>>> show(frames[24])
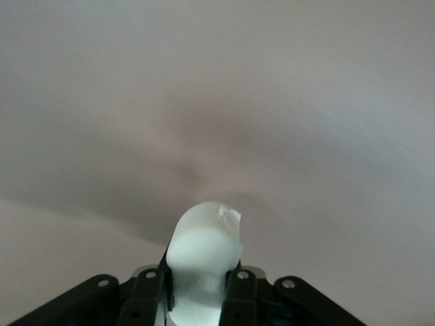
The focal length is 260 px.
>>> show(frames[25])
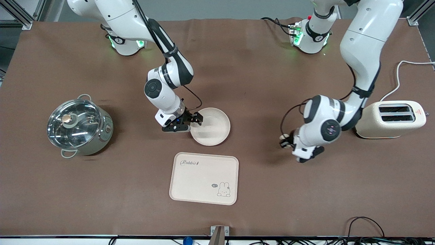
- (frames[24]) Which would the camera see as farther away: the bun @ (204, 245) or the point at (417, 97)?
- It would be the point at (417, 97).
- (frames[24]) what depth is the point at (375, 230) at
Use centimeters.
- Depth: 19.7cm.
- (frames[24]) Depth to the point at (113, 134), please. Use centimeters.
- 16.1cm, roughly.
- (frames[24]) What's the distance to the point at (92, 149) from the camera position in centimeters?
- 16.4cm or so.
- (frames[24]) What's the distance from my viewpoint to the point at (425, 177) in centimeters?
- 18.2cm or so.
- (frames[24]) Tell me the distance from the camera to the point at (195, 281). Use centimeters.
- It's 12.2cm away.
